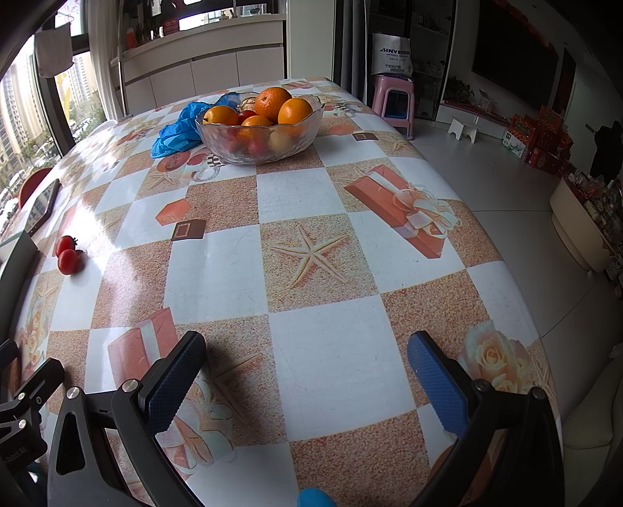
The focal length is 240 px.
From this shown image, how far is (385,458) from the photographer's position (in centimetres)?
7.9

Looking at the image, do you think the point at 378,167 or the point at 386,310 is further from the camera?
the point at 378,167

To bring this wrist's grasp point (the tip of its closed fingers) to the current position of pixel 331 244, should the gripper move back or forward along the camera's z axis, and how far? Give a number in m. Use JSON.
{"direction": "forward", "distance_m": 0.021}

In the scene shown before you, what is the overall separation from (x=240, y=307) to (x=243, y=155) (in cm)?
13.5

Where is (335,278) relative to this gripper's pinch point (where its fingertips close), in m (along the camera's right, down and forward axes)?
(0.016, -0.030, 0.007)

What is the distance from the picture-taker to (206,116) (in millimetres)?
185

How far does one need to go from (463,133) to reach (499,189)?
2.937ft

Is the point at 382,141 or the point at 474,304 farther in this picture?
the point at 382,141

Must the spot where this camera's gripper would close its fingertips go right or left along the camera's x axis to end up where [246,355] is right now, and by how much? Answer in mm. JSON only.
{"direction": "left", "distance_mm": 30}

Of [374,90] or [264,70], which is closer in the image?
[264,70]

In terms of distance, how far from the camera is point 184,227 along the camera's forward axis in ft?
0.53

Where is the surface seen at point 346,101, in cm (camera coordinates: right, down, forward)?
(6.7, -27.1, 32.2)

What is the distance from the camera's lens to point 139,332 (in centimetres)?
11.2

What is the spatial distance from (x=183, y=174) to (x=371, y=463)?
0.879 ft

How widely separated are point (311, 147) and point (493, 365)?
245mm

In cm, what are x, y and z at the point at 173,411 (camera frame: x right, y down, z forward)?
(-4.9, 5.4, 6.7)

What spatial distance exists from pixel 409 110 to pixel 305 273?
5.802 feet

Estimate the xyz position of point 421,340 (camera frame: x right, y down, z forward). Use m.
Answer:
(0.051, 0.033, 0.094)

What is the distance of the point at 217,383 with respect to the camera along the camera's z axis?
0.331 feet

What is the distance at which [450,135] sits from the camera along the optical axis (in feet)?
5.49

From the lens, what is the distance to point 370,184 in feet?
0.61

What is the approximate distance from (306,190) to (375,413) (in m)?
0.16

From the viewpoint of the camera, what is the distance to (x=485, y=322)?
11.2cm

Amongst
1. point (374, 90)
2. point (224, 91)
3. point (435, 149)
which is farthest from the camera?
point (435, 149)

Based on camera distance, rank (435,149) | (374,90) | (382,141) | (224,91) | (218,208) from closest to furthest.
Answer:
(218,208)
(382,141)
(224,91)
(374,90)
(435,149)

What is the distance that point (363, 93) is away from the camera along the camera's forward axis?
1207 mm

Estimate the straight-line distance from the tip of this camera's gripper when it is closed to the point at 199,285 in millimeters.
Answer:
69
